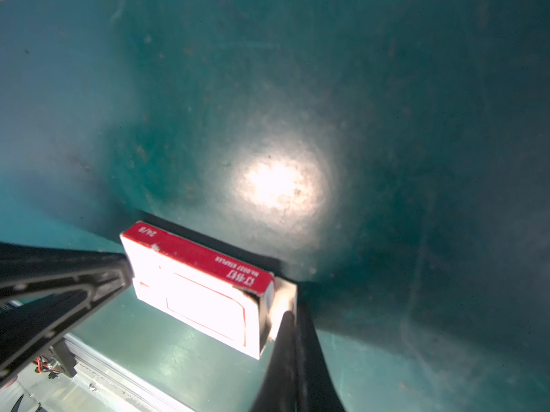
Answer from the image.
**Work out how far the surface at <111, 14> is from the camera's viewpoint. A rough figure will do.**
I'd say 0.07 m.

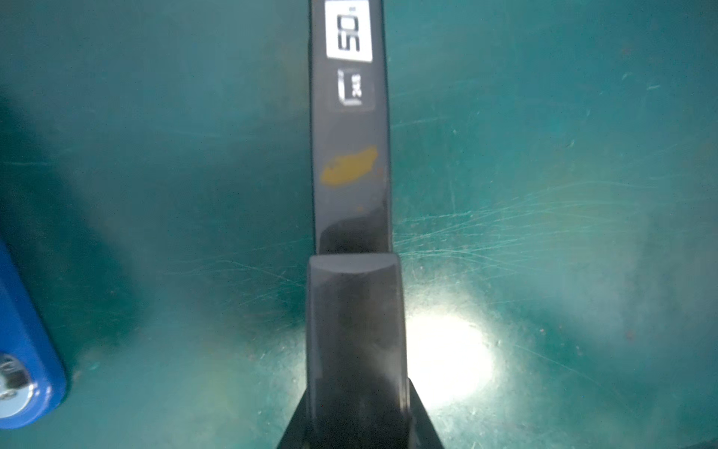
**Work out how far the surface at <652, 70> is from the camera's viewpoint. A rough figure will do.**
I'd say 0.12 m.

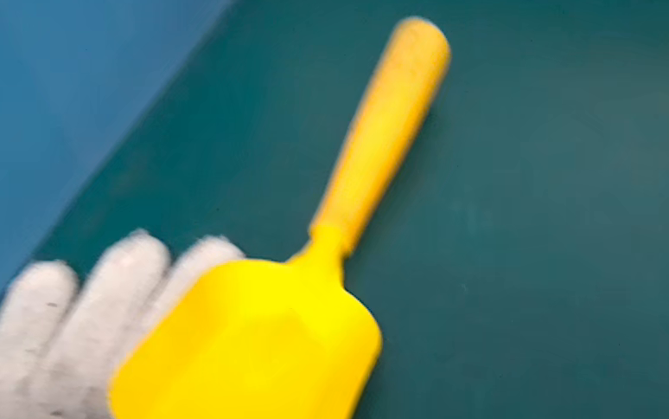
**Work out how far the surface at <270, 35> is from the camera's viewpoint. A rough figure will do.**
I'd say 0.33 m.

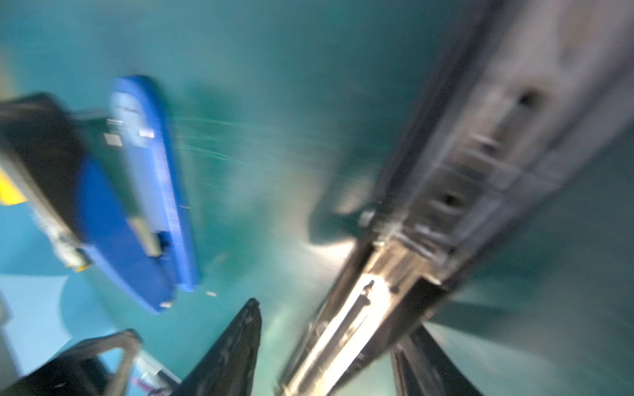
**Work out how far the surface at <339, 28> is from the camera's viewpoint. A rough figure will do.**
I'd say 0.07 m.

